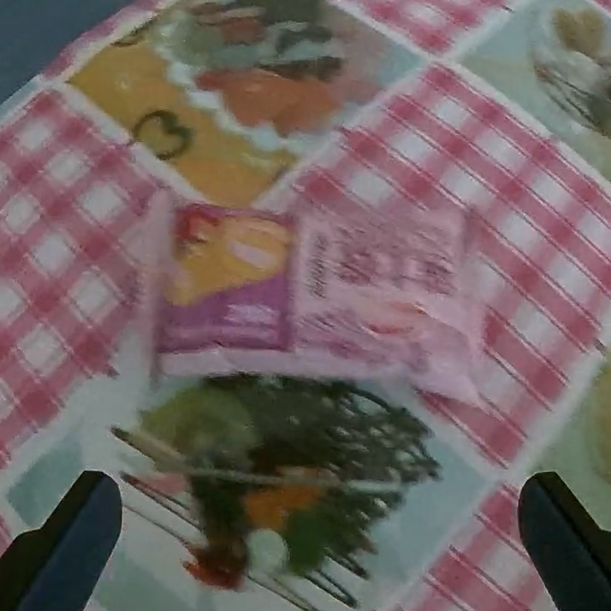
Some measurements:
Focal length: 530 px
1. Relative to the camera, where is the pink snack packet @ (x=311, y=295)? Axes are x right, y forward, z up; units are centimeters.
(-0.1, 13.6, 1.0)
